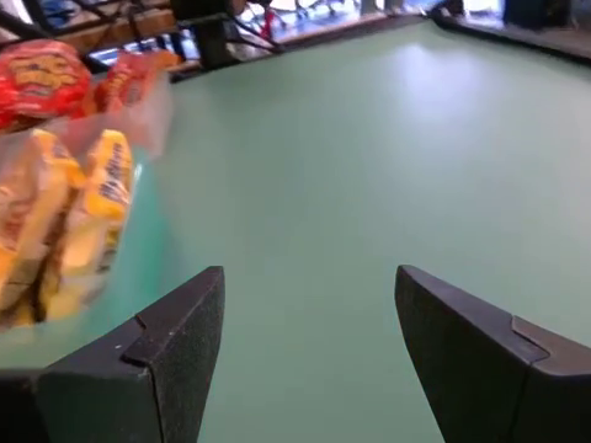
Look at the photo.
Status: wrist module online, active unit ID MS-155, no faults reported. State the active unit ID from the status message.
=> MS-155
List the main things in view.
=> Gripper fingers, green surface, yellow packets, red packets
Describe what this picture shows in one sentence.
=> Two dark gripper fingers reach over a plain green surface, with yellow and red packets in clear containers or bags at the left and blurry clutter along the far edge.
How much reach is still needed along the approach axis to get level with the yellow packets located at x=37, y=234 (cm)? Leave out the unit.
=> 12.1
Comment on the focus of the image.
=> Somewhat soft, with a blurry background
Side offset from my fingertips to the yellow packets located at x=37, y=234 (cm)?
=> left 15.5
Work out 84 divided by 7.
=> 12
